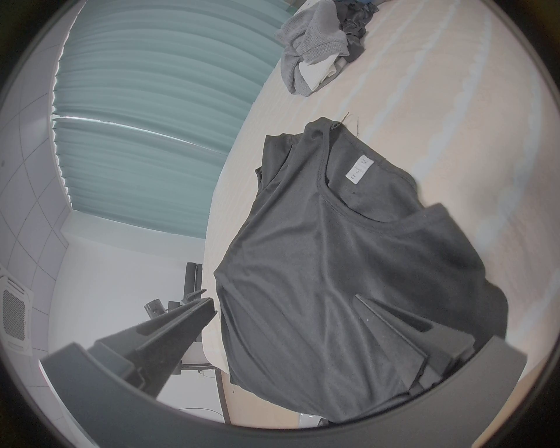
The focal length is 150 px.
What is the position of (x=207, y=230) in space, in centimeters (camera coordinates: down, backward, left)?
(6.0, -119.3, 59.8)

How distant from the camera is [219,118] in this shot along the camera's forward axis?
118.5 centimetres

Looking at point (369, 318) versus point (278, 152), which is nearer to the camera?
point (369, 318)

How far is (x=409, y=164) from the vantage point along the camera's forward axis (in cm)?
10.8

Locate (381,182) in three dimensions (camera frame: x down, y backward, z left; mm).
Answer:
(-39, -126, -98)

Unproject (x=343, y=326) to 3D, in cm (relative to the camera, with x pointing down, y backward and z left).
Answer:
(10.2, -12.6, -6.4)

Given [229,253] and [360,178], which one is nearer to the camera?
[360,178]

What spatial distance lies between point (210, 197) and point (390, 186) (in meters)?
2.075

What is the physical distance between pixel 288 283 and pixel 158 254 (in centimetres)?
258.5

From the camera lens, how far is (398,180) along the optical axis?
0.111 m

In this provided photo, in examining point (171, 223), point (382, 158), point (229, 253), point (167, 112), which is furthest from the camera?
point (171, 223)

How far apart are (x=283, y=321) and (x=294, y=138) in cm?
31.5

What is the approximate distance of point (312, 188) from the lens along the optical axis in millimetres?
203

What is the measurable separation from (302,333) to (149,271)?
2576mm

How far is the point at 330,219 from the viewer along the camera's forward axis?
0.172 metres

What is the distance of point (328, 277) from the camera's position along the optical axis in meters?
0.158

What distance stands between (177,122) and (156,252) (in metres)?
1.882

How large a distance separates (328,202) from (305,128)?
137 millimetres

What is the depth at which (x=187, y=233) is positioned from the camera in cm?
231.3

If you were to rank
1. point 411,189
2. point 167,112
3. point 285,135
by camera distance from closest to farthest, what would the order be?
point 411,189, point 285,135, point 167,112

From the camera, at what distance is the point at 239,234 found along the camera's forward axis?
1.376 feet

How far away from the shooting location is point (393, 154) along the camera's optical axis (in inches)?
4.81
